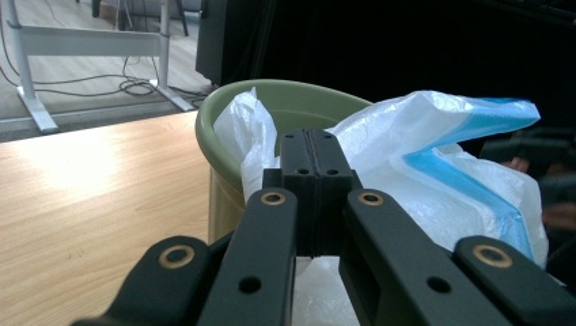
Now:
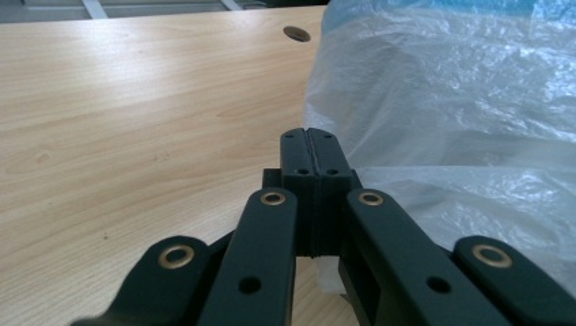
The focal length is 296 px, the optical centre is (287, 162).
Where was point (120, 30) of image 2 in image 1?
[50, 146]
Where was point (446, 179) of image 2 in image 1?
hidden
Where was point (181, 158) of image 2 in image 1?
[95, 252]
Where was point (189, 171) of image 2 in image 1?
[102, 264]
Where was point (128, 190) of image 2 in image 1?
[37, 291]
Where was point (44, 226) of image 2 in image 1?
out of view
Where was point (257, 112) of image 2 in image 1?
[174, 201]
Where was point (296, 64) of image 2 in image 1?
hidden
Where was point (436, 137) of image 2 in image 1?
hidden
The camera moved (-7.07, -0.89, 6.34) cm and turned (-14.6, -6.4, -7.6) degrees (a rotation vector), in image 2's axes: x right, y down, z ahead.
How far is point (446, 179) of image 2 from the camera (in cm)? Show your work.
Same point in image 1: hidden, so can't triangulate
Depth by eye ~ 13.1 cm
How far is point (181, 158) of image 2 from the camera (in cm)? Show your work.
Same point in image 1: (95, 252)
Lens distortion: small
With the camera's turn undone = (95, 252) rotated by (14.6, 6.4, 7.6) degrees = (140, 150)
Disparity in x = 140 - 181 = -41 px
Pixels from centre = 140 - 287 = -147 px
Depth = (focal length * move right - pixels from centre * move ahead) / disparity = (296 * (-7.07) - (-147) * 6.34) / (-41) = (-2092.72 - (-931.98)) / (-41) = -1160.74 / (-41) = 28.3 cm
